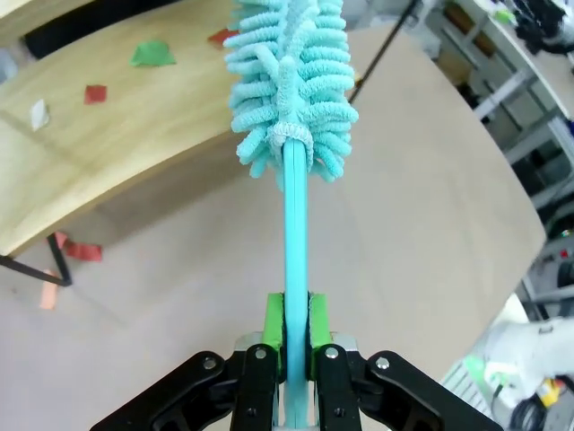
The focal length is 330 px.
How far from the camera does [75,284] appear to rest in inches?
13.36

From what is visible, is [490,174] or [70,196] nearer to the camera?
[70,196]

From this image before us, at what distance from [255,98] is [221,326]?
0.303m

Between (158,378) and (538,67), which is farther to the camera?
(538,67)

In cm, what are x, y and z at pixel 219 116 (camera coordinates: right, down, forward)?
(-6.5, -9.3, 27.5)

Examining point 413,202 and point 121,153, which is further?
point 413,202

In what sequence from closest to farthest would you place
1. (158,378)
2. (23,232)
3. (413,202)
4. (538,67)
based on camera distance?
1. (23,232)
2. (158,378)
3. (413,202)
4. (538,67)

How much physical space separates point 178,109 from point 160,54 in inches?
3.07

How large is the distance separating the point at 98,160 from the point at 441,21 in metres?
3.147

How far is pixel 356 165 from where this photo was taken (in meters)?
0.489

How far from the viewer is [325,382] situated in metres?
0.093

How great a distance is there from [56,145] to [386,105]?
0.514 metres

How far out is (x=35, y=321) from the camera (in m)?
0.308

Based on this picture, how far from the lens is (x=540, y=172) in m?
1.689

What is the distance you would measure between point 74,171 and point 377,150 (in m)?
0.433

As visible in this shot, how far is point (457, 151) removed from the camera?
56.3 cm

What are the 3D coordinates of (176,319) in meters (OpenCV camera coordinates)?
(-0.139, 0.117, 0.361)

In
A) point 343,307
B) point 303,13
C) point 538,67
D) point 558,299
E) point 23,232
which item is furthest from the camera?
point 558,299

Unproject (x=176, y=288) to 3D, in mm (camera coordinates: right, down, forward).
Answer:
(-140, 82, 372)

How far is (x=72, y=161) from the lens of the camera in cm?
22.9

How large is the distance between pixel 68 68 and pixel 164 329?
31.3 cm

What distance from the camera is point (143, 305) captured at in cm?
35.6

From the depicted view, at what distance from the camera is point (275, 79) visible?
12.8 centimetres
